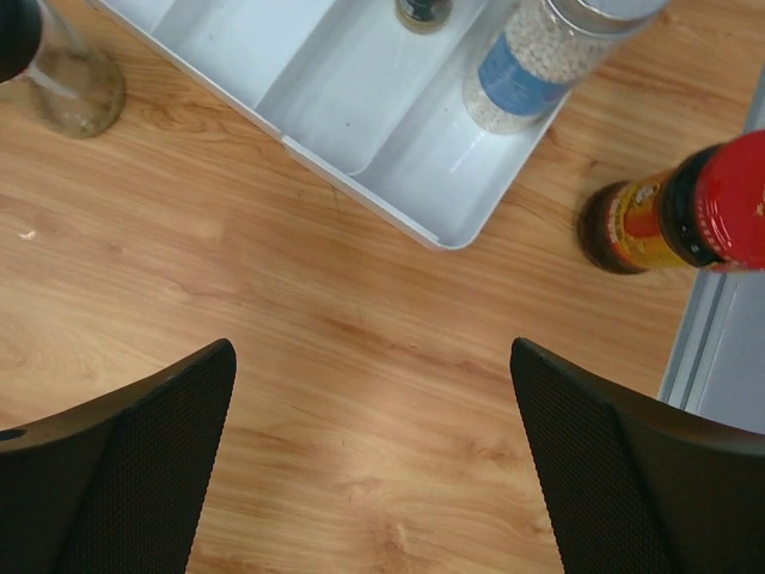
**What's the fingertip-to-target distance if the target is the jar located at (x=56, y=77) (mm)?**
249

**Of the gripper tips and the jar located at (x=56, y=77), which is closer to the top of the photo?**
the jar located at (x=56, y=77)

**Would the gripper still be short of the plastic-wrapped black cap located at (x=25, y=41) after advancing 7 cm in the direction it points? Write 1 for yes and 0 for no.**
1

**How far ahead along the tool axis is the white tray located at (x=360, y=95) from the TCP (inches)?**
9.2

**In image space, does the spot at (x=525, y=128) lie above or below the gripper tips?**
above

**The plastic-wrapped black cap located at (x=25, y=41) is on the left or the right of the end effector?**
left

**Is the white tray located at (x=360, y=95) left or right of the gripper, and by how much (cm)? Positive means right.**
-1.1

